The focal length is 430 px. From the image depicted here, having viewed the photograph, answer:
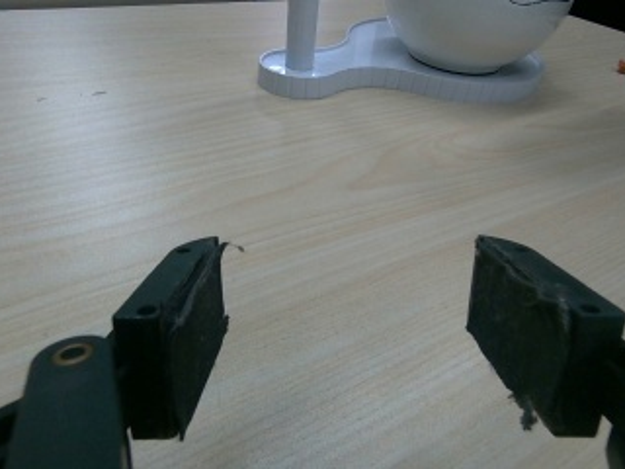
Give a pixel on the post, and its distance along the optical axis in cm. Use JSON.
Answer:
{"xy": [301, 30], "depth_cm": 28.2}

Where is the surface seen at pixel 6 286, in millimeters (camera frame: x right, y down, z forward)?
(-108, 18, 149)

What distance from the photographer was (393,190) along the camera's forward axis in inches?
8.63

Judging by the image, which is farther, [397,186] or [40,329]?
[397,186]

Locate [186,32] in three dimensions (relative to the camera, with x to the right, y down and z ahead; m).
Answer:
(-0.112, -0.180, 0.377)

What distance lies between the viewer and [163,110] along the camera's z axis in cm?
26.1

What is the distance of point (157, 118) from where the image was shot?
0.25 metres

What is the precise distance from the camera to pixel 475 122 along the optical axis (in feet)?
0.96

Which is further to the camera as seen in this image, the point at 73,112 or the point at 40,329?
the point at 73,112

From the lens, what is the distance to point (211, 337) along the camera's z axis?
0.09 m

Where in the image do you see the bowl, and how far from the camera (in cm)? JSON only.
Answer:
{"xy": [471, 34], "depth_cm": 28.0}

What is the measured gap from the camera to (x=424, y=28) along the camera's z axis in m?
0.29

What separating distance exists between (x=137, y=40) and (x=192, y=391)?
35.3 centimetres

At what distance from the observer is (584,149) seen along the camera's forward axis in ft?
0.91

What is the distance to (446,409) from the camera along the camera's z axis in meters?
0.13

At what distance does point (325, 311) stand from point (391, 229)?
0.06 metres

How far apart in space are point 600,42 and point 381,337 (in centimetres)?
53.6

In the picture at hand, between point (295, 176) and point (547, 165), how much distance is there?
15.8 cm

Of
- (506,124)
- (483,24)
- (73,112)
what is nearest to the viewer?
(73,112)
